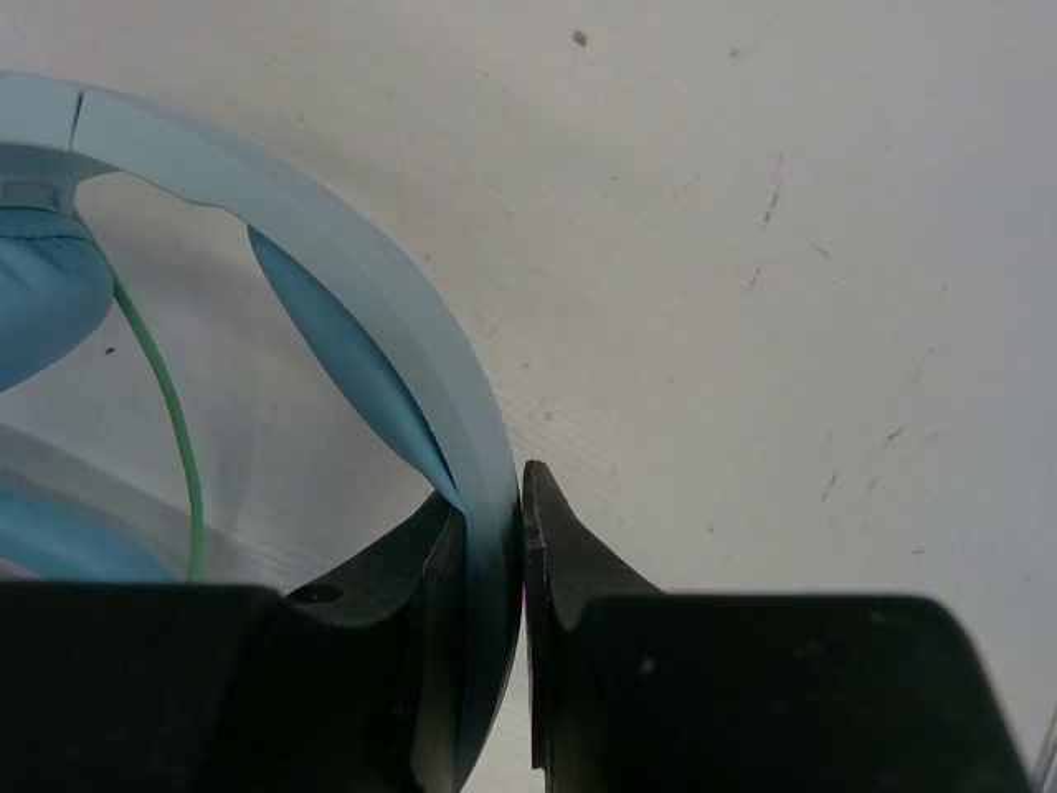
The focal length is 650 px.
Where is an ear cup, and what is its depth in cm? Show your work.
Pixel: (56, 289)
Edges: (56, 213), (56, 359)
Apparent size = 359 - 213 = 146 px
Actual size ≈ 2.9 cm
Depth = focal length * actual size / apparent size = 650 * 2.9 / 146 = 12.9 cm
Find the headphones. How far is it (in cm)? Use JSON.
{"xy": [383, 334], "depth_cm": 10.0}
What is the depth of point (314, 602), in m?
0.074
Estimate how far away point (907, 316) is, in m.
0.313
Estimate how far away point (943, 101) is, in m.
0.318
